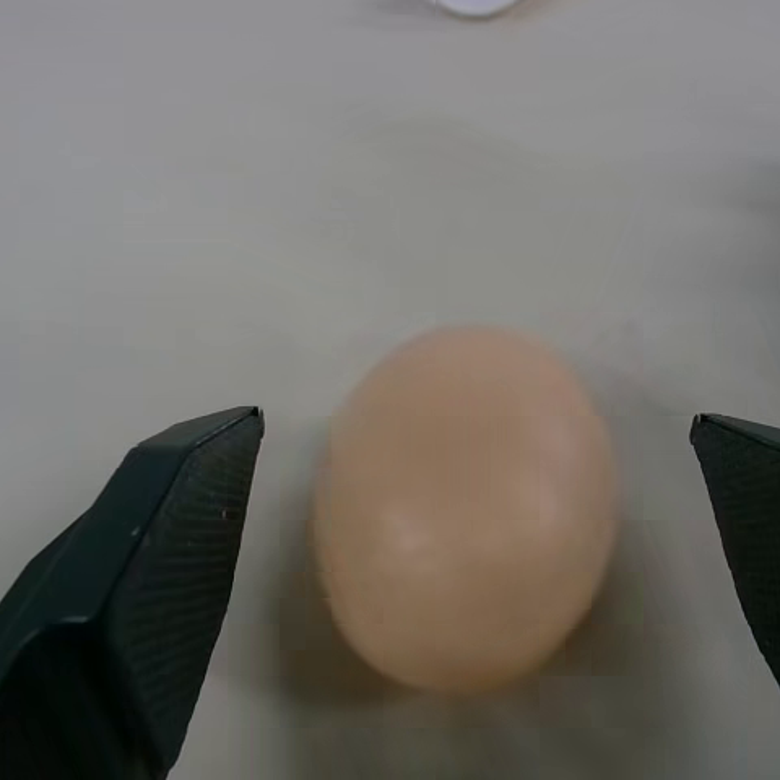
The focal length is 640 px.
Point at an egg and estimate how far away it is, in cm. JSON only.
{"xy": [465, 519], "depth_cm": 8.5}
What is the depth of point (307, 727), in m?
0.086
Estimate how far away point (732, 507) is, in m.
0.089
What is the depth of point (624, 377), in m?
0.128
